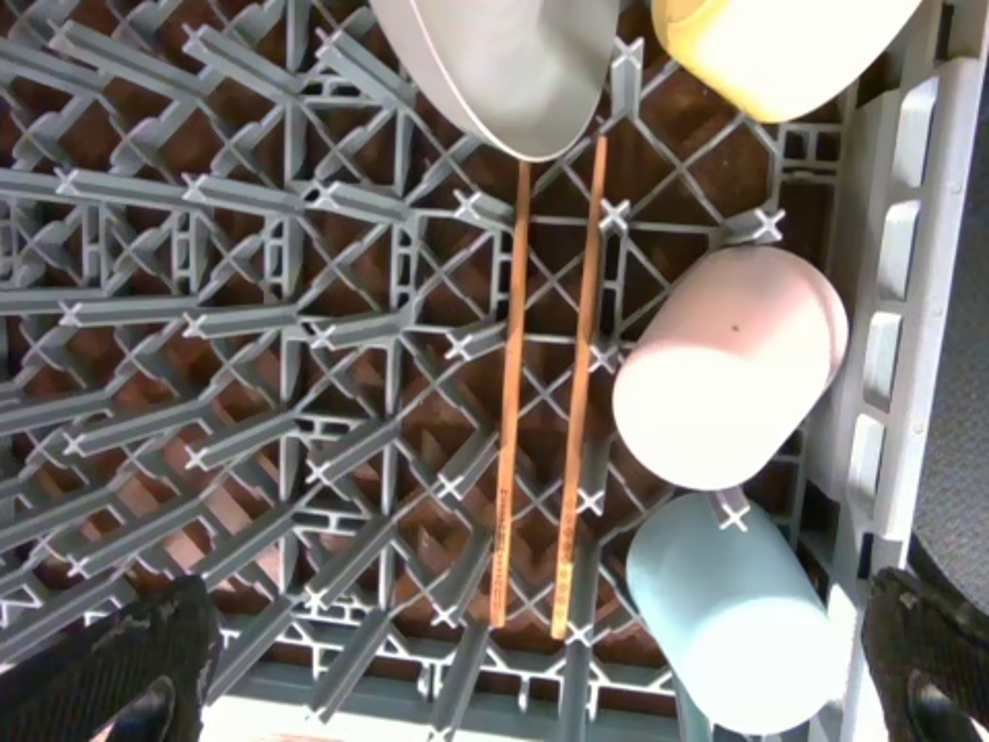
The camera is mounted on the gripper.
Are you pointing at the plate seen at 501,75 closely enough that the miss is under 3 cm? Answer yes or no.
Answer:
no
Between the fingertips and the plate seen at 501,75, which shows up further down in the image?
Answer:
the fingertips
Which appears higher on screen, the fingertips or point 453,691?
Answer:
the fingertips
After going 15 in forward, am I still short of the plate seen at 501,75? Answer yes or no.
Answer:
no
